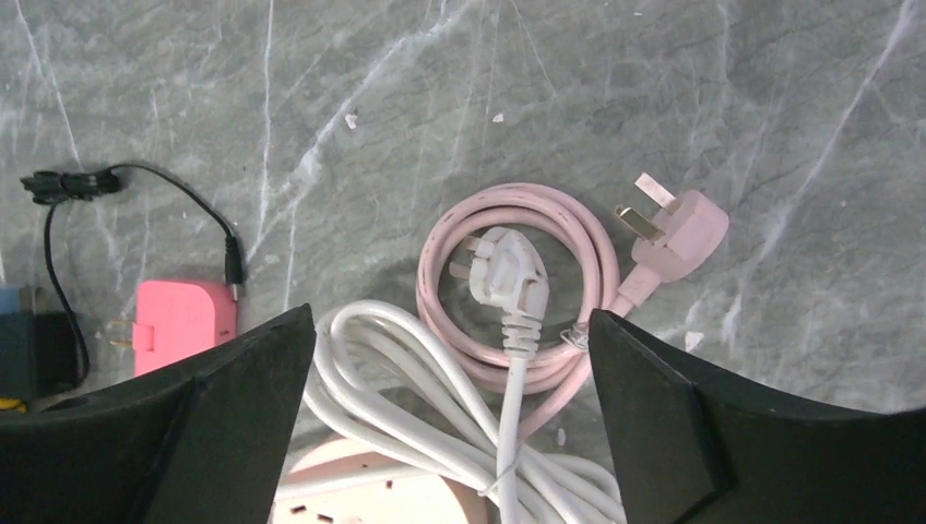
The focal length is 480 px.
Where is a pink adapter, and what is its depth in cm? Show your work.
Position in the image: (185, 322)
Endpoints: (132, 328), (236, 328)
Span in pixels = 236 − 132 = 104 px
Physical span ≈ 5.9 cm
Depth = focal length × physical span / span in pixels = 480 × 5.9 / 104 = 27.2 cm
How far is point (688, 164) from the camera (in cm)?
20.6
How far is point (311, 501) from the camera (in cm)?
22.2
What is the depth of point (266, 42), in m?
0.252
